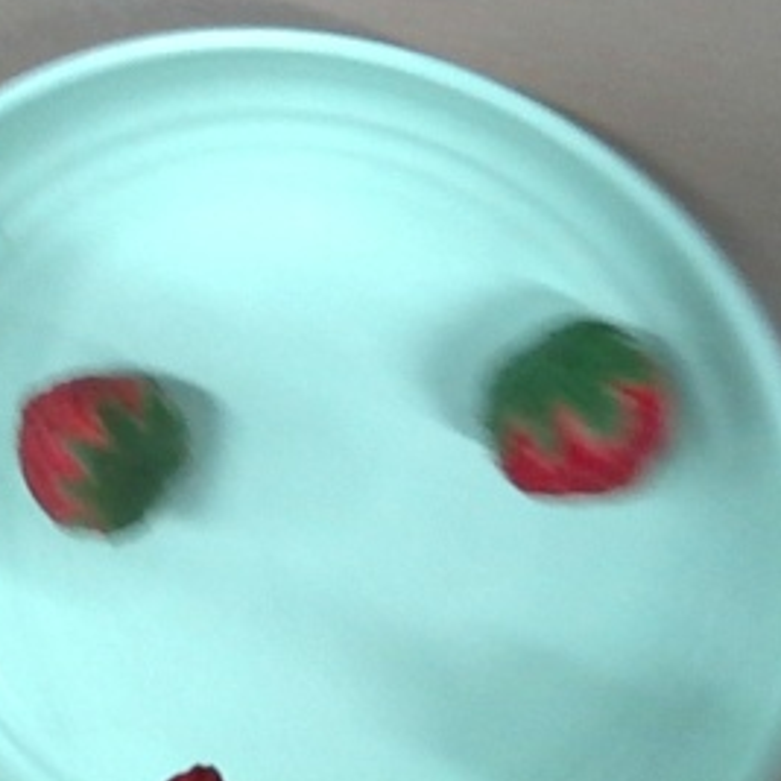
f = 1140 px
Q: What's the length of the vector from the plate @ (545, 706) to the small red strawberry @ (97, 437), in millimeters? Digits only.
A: 107
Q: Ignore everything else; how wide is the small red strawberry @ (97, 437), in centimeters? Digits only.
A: 3
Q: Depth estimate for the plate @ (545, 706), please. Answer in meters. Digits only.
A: 0.23
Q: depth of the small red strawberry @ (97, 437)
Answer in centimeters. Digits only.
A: 20
